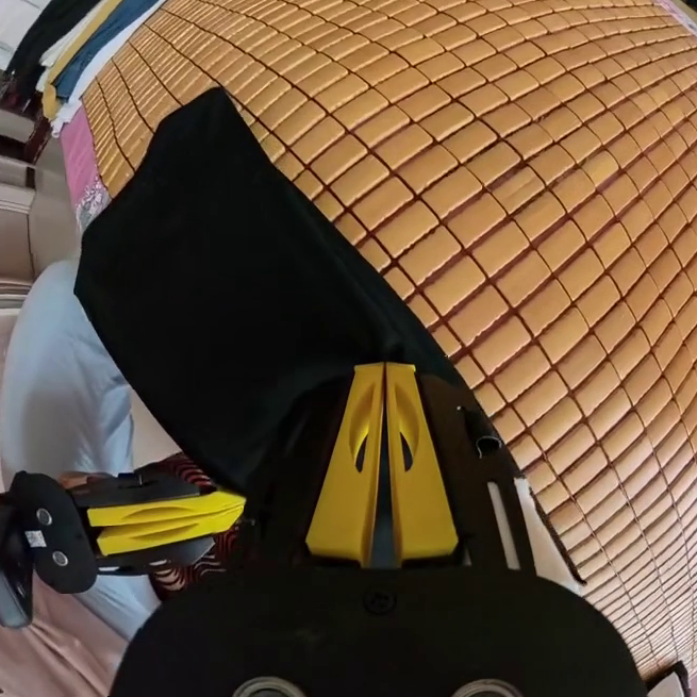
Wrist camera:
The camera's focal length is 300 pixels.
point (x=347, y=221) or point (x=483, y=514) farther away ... Point (x=347, y=221).
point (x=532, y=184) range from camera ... 16.9 centimeters.
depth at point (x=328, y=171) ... 19.6 centimeters.
